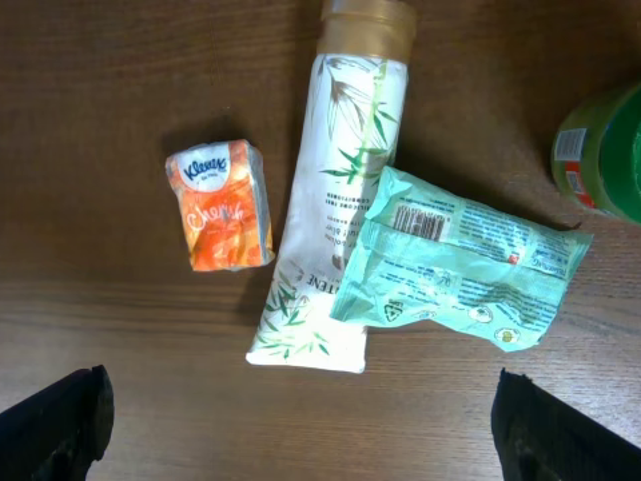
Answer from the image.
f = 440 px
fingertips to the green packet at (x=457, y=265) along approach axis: 11.6 cm
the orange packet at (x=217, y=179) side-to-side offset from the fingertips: left: 4.4 cm
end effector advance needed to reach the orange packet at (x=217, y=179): 17.2 cm
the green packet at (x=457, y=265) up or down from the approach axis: down
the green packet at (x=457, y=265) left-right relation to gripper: right
